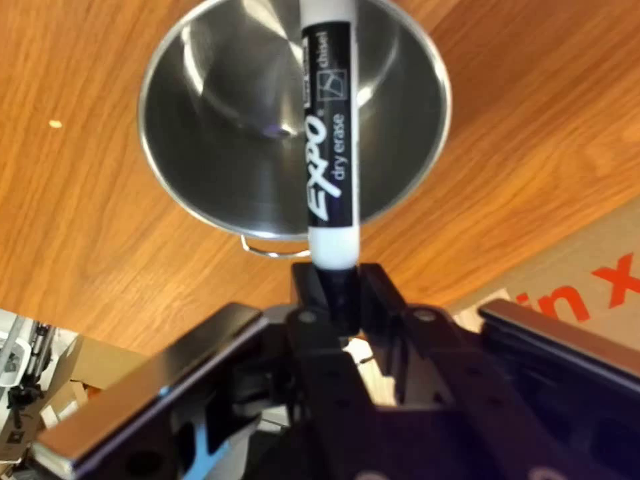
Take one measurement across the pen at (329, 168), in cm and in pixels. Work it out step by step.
Physical span: about 1.5 cm
Edges: (307, 169), (358, 168)
Span in the image = sqrt((358 - 307)^2 + (169 - 168)^2) = 51 px
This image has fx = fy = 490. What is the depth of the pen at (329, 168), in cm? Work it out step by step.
Depth = focal length * physical span / span in the image = 490 * 1.5 / 51 = 14.4 cm
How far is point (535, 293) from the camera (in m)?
0.288
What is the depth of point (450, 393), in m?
0.090
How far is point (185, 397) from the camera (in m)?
0.100
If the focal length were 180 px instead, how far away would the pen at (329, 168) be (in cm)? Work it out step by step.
Depth = focal length * physical span / span in the image = 180 * 1.5 / 51 = 5.3 cm
